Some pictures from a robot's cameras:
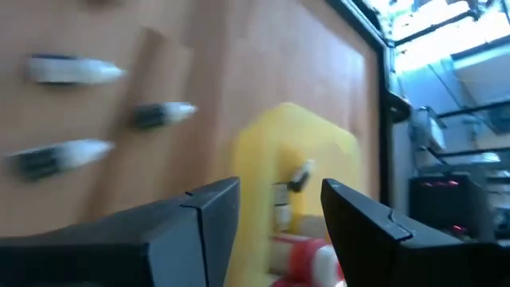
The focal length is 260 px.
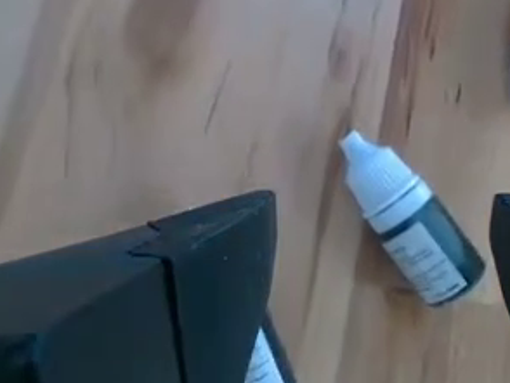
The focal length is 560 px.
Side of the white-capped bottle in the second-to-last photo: left.
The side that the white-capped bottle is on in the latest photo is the right.
